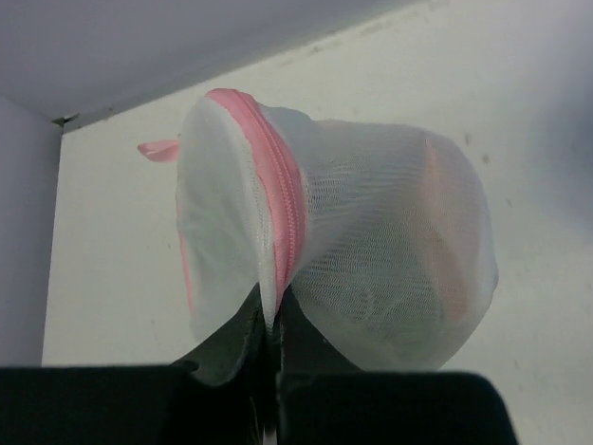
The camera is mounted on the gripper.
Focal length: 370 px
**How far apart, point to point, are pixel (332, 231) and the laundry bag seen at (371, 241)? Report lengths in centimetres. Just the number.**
2.3

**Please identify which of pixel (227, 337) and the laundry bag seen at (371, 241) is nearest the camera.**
pixel (227, 337)

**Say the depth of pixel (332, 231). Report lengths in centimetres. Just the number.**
13.3

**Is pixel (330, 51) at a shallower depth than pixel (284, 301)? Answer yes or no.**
No.

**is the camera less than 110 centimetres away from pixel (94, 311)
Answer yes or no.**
Yes.

